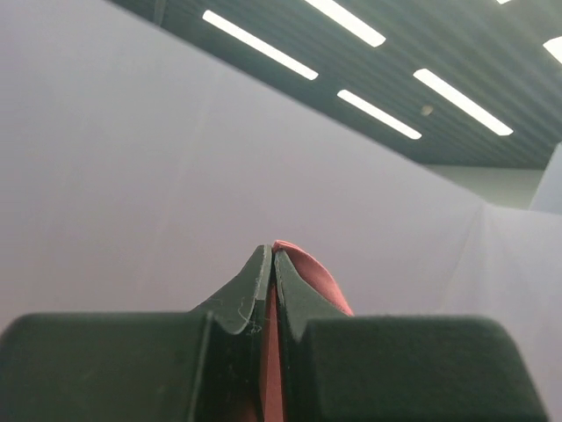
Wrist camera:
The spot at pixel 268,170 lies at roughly seventy-five centimetres from the camera.
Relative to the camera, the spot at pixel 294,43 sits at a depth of two hundred ninety-seven centimetres.
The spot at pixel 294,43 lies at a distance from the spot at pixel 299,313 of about three hundred twenty-seven centimetres.
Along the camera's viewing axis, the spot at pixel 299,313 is eight centimetres out.
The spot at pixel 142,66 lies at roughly sixty-three centimetres from the camera.
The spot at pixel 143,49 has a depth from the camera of sixty-three centimetres.
